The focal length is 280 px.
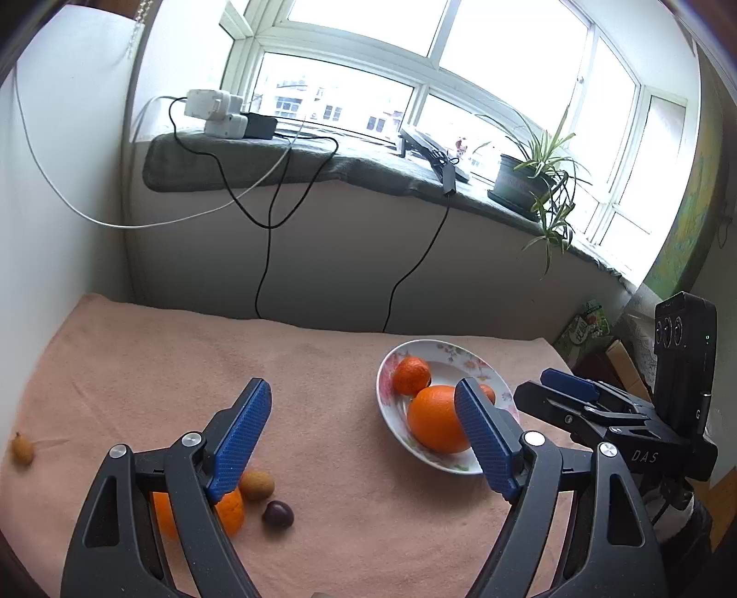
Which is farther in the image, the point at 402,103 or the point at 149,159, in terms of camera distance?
the point at 402,103

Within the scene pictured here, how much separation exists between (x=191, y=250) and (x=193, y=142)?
0.570 ft

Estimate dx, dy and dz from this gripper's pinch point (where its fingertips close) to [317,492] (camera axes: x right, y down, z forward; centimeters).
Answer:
(-3.8, 12.2, 6.9)

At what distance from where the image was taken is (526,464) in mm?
64

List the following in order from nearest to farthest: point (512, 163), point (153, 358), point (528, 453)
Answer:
point (528, 453) → point (153, 358) → point (512, 163)

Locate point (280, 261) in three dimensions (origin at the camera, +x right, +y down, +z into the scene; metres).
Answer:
(-0.133, -0.071, 0.438)

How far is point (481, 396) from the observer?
3.82 inches

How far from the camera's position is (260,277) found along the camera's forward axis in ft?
1.465

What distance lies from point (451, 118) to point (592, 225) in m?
1.409

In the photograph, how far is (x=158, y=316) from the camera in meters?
0.286

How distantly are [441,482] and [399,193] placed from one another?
39.4 cm

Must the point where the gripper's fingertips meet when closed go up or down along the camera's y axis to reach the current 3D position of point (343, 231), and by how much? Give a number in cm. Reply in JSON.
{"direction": "up", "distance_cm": 15.2}

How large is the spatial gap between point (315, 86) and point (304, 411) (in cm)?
118.0

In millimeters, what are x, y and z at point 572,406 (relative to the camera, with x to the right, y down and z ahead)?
(115, 55, 118)

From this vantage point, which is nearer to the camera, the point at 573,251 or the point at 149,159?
the point at 149,159

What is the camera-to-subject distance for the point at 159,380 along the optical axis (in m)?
0.226

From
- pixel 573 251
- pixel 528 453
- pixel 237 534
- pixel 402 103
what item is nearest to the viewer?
pixel 528 453

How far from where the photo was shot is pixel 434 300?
1.834ft

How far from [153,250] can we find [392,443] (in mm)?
467

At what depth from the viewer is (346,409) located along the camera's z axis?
0.907 feet

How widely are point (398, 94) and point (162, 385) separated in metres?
1.262

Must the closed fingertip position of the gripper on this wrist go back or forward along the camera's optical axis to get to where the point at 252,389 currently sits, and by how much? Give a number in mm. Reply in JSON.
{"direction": "back", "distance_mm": 29}

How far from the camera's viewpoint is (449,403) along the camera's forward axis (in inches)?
9.26

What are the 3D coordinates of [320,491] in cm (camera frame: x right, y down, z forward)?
(-3.6, 15.6, 20.0)

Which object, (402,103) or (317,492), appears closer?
(317,492)

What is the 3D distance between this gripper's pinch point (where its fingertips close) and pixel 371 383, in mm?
191

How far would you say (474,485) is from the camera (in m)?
0.232
